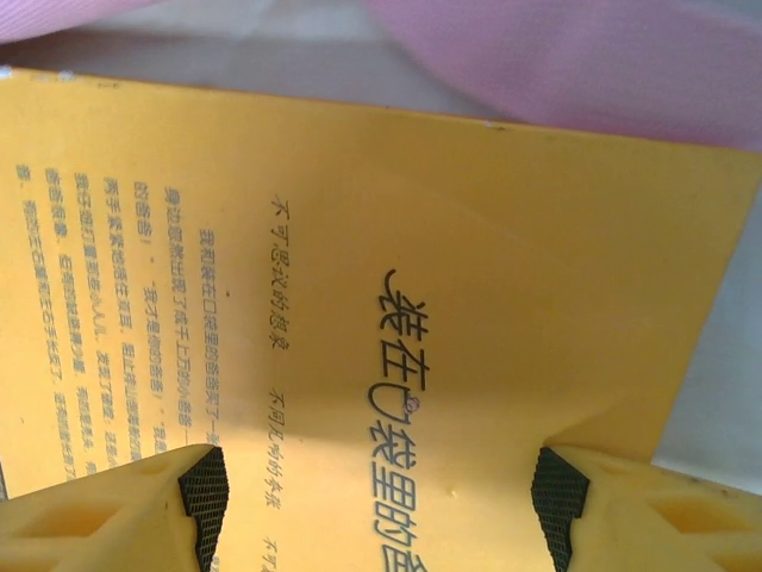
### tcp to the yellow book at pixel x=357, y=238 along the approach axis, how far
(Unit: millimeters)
16

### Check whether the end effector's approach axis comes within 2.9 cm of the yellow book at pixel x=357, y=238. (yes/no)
no

